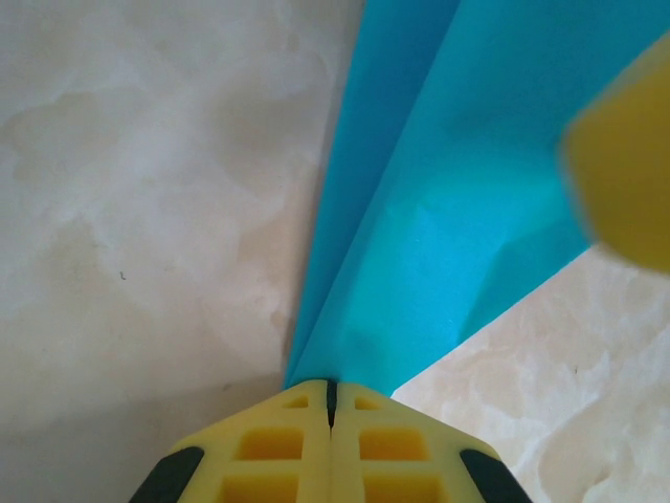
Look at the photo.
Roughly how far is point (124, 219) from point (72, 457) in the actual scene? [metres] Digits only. 0.046
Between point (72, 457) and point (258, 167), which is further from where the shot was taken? point (258, 167)
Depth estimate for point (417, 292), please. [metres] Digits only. 0.095
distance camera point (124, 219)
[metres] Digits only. 0.084
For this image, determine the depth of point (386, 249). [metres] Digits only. 0.094
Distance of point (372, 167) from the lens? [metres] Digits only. 0.102
